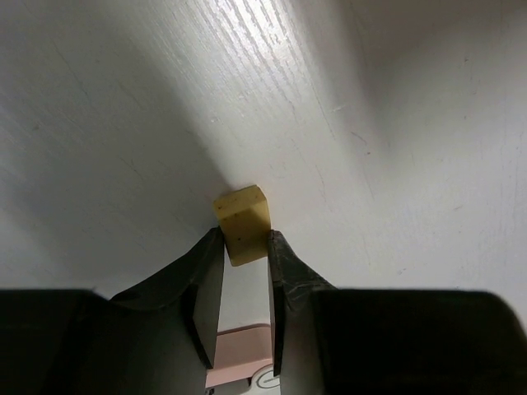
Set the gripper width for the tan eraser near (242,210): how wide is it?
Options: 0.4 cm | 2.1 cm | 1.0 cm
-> 2.1 cm
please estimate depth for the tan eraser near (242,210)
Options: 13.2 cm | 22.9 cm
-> 13.2 cm
